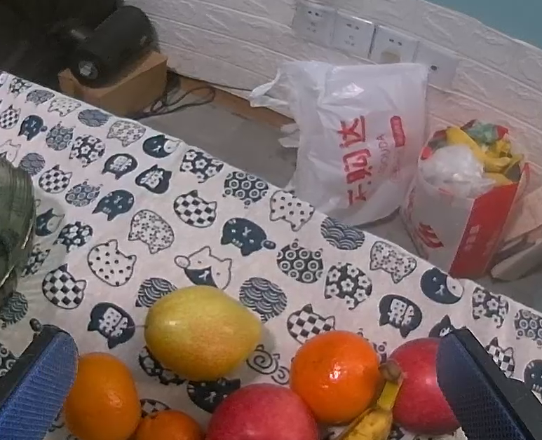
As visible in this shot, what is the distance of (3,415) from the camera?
0.070 metres

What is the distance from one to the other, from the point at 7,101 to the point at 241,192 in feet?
1.170

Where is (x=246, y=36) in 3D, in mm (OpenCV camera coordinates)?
(-53, -410, 904)

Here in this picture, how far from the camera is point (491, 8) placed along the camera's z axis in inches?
23.84

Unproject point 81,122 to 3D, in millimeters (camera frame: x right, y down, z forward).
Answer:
(-213, -109, 446)

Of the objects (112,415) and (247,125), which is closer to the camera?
(112,415)

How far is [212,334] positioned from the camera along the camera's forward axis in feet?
0.904

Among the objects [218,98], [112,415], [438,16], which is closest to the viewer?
[112,415]

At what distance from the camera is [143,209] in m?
0.375

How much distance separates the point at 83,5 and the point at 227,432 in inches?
40.10

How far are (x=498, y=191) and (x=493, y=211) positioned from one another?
0.043 meters

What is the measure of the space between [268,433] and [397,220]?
70.3cm

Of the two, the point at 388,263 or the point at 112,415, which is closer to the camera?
the point at 112,415

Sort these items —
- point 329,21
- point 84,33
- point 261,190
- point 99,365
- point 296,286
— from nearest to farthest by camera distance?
point 99,365 < point 296,286 < point 261,190 < point 329,21 < point 84,33

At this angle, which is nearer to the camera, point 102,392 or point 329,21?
point 102,392

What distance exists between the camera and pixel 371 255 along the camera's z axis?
0.368 metres

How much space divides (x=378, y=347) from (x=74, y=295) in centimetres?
25.1

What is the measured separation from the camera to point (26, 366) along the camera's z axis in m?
0.084

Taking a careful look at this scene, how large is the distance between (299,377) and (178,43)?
952 millimetres

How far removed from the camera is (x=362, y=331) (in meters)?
0.339

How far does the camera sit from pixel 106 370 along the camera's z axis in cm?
25.7

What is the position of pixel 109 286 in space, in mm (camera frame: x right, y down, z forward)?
(-133, 55, 335)

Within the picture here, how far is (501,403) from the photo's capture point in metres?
0.077
